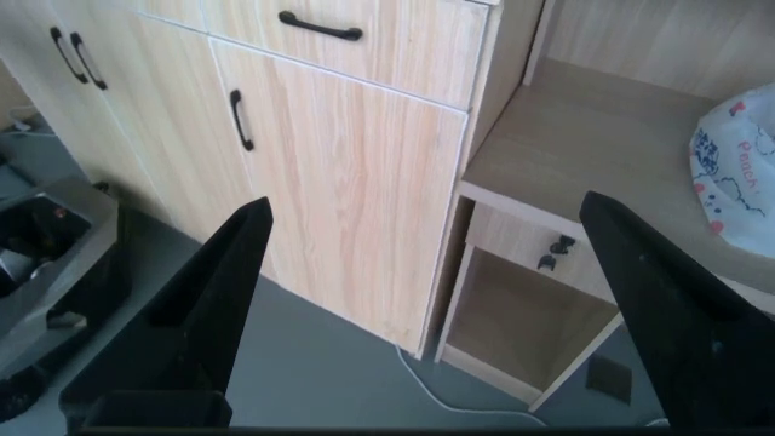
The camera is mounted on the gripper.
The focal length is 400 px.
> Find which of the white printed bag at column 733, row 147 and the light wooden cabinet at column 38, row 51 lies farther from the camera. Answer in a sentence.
Ranking the white printed bag at column 733, row 147 and the light wooden cabinet at column 38, row 51 by depth, the farther comes out as the light wooden cabinet.
